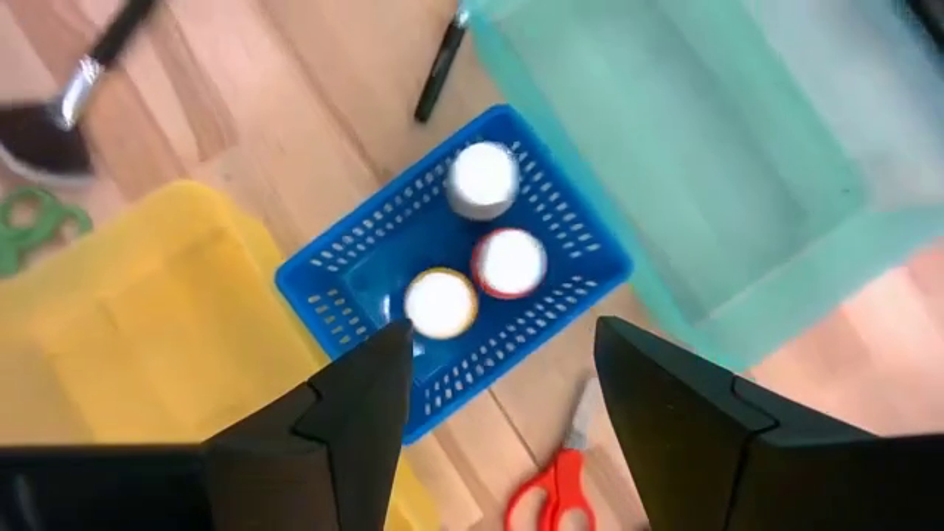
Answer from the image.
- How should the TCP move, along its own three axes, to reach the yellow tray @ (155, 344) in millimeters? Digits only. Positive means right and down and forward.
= [-209, +97, +166]
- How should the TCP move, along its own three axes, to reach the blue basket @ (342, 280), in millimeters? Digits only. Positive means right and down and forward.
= [-90, +60, +180]
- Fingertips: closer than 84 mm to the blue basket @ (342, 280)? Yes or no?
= No
